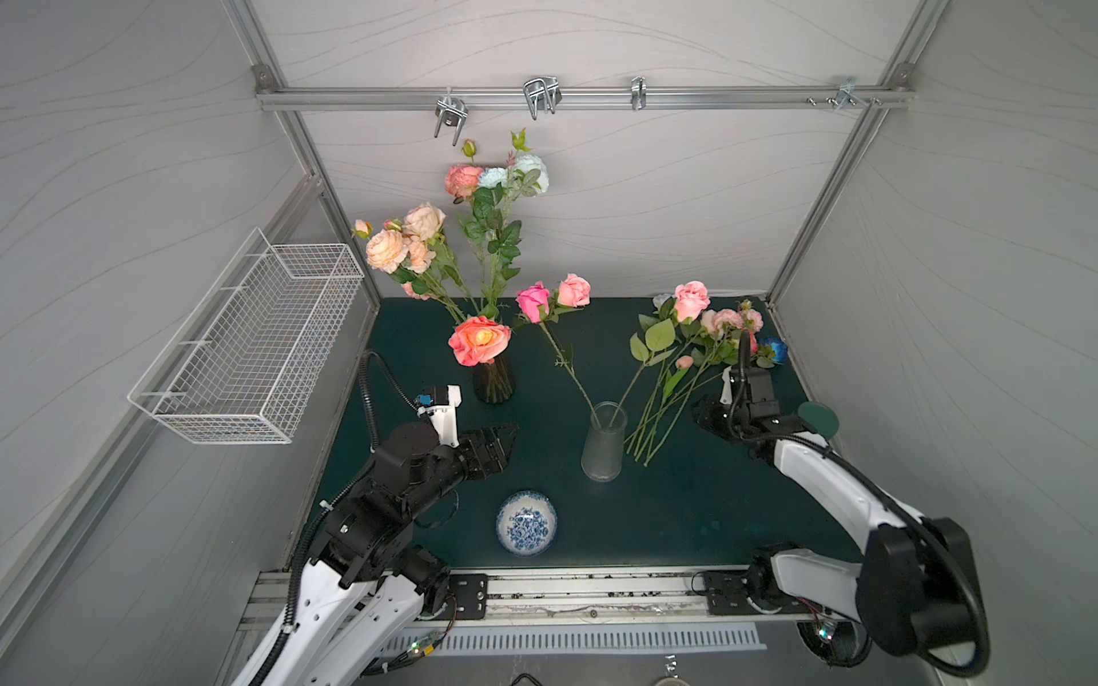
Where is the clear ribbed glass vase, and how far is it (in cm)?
(603, 447), 85.6 cm
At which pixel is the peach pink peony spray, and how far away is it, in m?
(408, 246), 0.721 m
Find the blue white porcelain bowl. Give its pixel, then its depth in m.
(526, 522), 0.828 m
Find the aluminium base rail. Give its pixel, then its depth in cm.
(514, 595), 76.3 cm
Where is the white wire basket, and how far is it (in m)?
(285, 301), 0.788 m
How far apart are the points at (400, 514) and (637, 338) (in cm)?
42.9
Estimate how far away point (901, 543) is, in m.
0.418
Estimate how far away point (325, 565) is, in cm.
45.3
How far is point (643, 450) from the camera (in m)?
0.932
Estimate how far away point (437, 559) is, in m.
0.678
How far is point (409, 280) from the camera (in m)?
0.762
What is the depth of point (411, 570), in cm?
67.0
